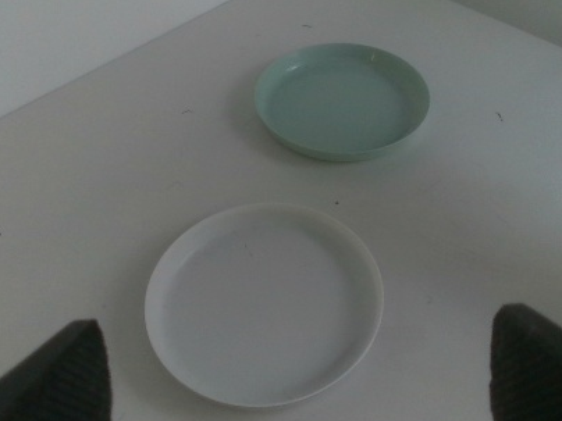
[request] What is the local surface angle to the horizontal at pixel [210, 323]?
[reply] 1 degree
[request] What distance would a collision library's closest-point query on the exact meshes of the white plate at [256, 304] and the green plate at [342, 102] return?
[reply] 74 mm
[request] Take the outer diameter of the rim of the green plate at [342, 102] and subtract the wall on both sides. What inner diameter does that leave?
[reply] 180 mm
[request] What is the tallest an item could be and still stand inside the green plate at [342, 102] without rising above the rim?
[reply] 18 mm
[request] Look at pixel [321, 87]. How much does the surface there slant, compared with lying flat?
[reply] 1 degree
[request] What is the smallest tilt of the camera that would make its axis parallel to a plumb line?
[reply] 43 degrees
